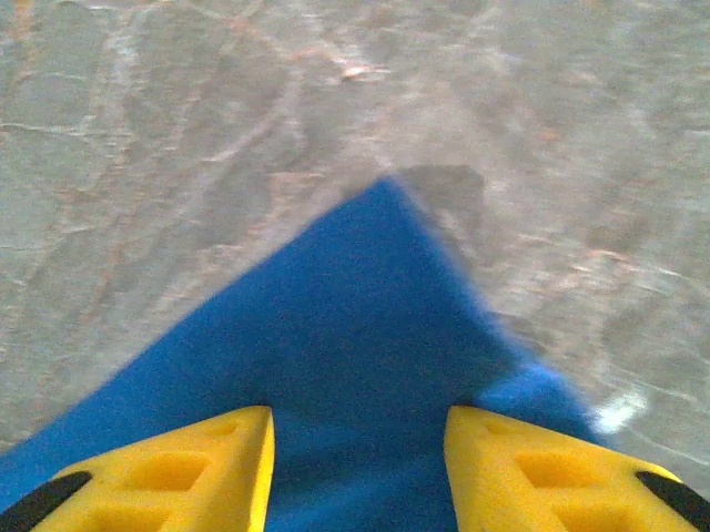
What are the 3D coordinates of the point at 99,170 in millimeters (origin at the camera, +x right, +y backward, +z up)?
(-59, -98, 21)

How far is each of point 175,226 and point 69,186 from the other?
27 mm

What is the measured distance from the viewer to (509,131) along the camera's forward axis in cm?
8.8

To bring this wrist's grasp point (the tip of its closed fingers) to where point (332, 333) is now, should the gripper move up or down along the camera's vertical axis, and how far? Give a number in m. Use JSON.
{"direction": "up", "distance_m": 0.020}

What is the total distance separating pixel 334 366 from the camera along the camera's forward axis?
96 millimetres

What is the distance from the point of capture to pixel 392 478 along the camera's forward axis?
0.10 meters

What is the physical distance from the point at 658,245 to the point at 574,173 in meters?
0.02

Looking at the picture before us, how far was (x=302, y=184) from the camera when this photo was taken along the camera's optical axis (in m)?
0.09

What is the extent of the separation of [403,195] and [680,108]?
0.185 feet

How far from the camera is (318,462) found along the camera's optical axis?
9.9 cm

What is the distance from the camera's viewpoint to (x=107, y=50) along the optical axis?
95 millimetres

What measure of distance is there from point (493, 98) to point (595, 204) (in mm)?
30

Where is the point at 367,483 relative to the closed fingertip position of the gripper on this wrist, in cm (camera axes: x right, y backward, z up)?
(0.2, -0.6, -1.6)

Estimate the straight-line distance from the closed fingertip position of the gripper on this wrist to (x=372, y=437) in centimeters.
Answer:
0.6

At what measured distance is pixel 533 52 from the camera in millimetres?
86

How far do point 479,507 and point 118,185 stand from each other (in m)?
0.10

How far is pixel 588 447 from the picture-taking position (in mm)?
70

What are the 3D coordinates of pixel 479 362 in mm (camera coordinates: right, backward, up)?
(26, -93, -22)

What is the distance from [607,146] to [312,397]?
81 millimetres

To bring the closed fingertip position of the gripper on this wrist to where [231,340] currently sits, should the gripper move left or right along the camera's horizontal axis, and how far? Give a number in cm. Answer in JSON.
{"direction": "left", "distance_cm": 2.9}

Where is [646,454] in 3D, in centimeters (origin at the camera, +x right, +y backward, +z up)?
(6.1, -9.1, -4.1)

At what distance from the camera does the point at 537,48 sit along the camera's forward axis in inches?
3.38
